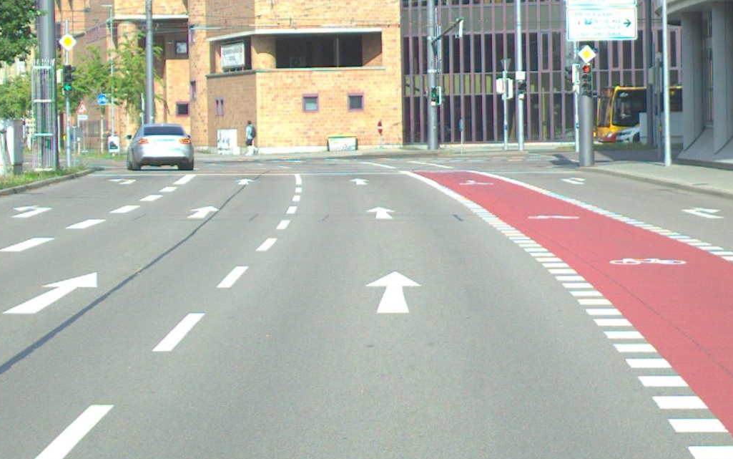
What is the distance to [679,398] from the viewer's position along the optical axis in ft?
42.9

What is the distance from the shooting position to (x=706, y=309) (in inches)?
732

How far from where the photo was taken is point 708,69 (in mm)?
69653

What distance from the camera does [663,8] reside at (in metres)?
76.3

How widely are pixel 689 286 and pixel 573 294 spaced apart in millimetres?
1526

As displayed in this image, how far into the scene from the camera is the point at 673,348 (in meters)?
15.7

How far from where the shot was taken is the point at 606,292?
67.1 feet

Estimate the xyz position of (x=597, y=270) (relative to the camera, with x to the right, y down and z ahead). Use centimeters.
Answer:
(219, 38, 2315)

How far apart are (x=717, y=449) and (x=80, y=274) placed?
12.4 m

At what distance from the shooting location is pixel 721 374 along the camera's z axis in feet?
46.4

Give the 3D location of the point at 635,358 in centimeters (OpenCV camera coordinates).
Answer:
(166, 79, 1513)

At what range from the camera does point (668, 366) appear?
1469 cm

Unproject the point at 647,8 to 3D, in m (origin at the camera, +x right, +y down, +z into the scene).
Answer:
(8.81, -6.88, 76.45)

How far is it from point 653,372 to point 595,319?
12.0ft

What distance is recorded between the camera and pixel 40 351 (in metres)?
15.4
